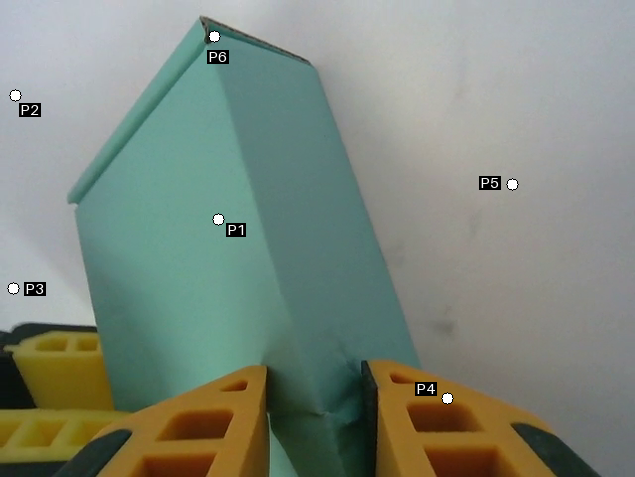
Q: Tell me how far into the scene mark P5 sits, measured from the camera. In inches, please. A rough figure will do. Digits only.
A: 3
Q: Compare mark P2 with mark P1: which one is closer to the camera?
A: mark P1
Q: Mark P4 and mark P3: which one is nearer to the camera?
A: mark P4
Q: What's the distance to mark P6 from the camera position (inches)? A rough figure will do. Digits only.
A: 3
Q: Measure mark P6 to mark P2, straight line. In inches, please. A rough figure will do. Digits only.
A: 12
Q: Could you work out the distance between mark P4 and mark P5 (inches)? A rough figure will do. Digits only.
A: 2
